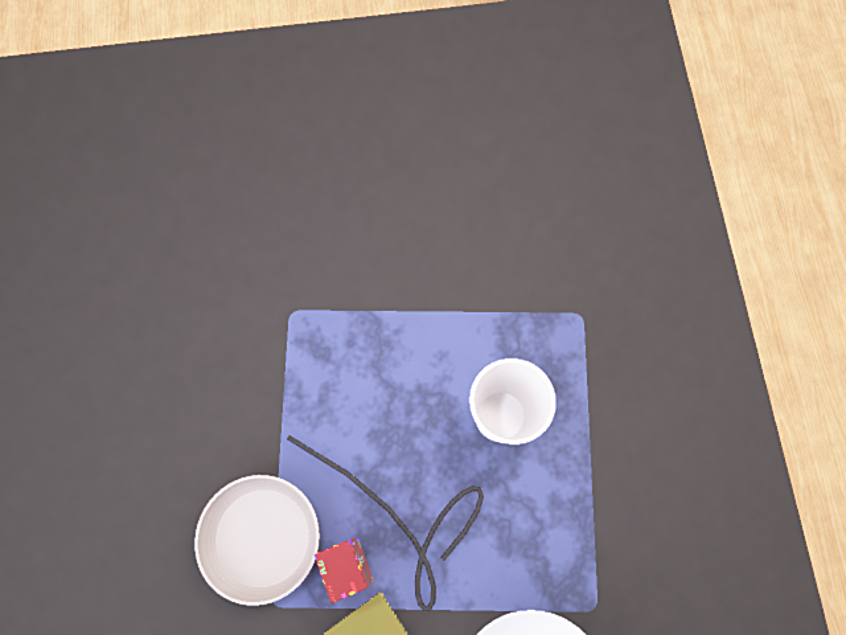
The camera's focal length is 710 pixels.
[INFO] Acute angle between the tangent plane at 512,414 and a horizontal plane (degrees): 0
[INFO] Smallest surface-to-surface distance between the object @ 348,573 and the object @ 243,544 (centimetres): 0.5
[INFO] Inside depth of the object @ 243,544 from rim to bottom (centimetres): 2.2
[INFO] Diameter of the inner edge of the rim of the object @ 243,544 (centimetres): 11.5
